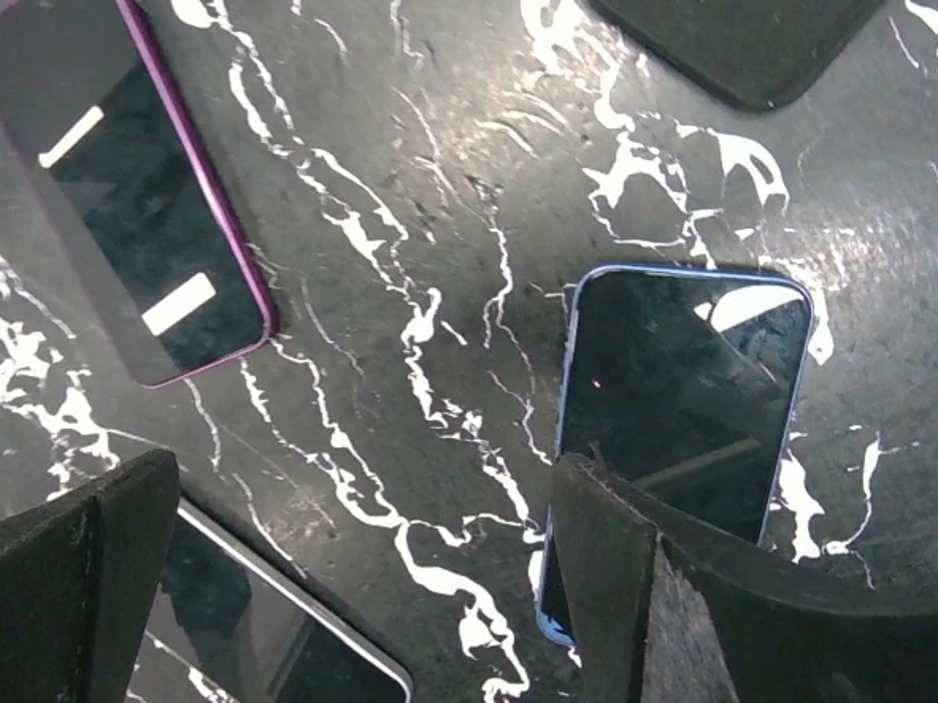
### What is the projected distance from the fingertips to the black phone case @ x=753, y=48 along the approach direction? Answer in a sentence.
Only counting the approach direction, the black phone case @ x=753, y=48 is forward of the fingertip plane by 11.3 centimetres.

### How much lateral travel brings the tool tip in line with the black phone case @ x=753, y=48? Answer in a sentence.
Measured sideways from the fingers, the position of the black phone case @ x=753, y=48 is 11.0 centimetres right.

